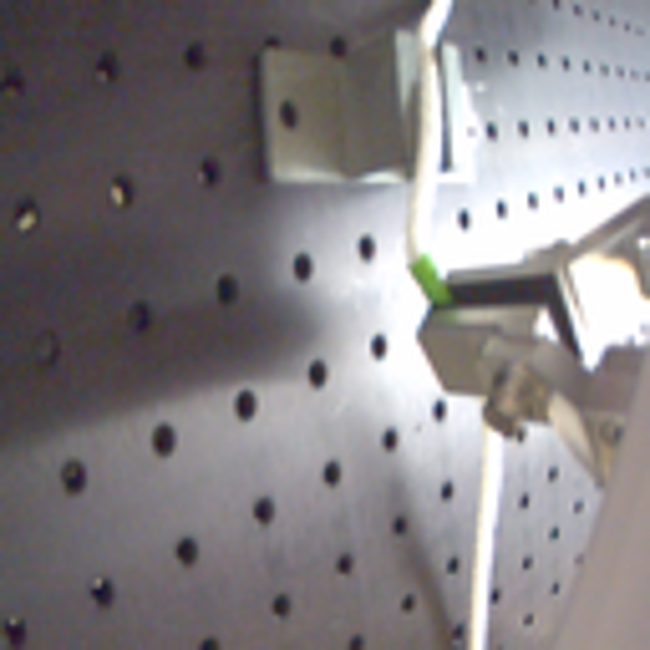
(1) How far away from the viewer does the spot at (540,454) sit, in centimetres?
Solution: Around 23.3 centimetres.
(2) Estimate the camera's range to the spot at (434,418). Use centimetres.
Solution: Estimated at 19.0 centimetres.
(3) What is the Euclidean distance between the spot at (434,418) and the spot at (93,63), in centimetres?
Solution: Around 14.2 centimetres.
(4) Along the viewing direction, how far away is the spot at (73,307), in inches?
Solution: Estimated at 4.7 inches.
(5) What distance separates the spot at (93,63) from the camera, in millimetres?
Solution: Roughly 119 millimetres from the viewpoint.
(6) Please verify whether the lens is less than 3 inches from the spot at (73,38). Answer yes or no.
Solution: no
